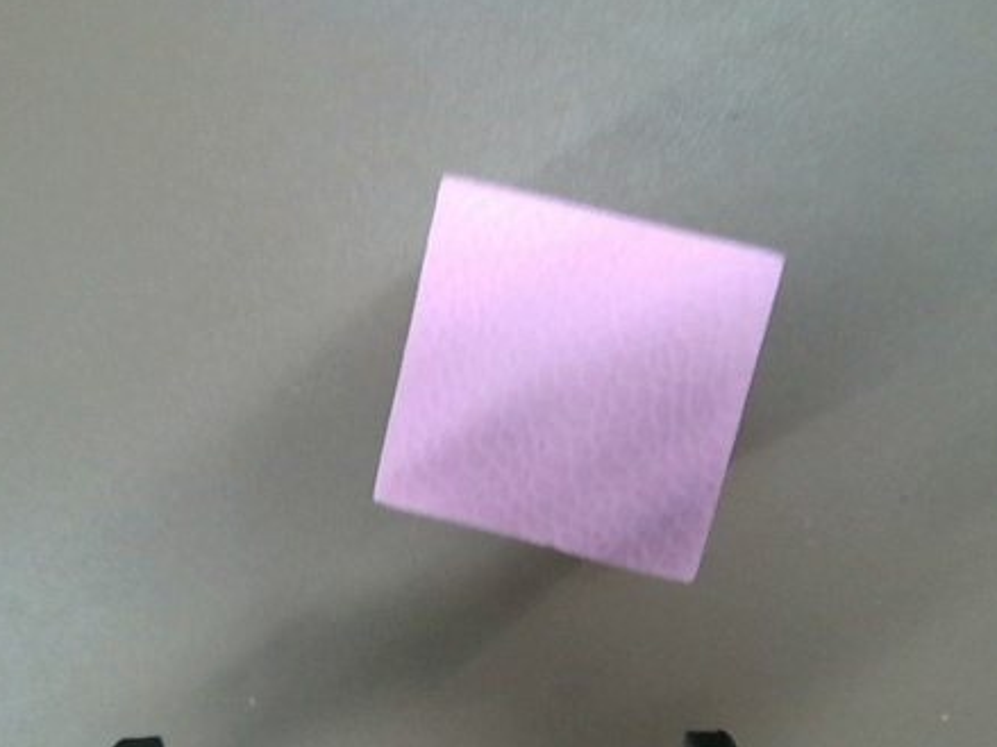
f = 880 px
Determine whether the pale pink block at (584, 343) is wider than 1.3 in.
Yes
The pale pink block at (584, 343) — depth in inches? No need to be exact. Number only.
6
